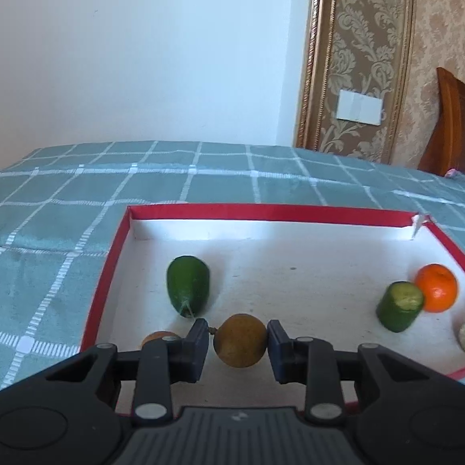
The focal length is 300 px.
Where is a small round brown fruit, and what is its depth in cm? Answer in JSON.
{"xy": [240, 340], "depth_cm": 13.6}
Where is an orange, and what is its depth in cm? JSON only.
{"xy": [437, 287], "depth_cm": 20.0}
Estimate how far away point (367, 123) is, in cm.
79.1
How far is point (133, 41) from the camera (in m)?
0.557
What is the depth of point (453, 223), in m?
0.374
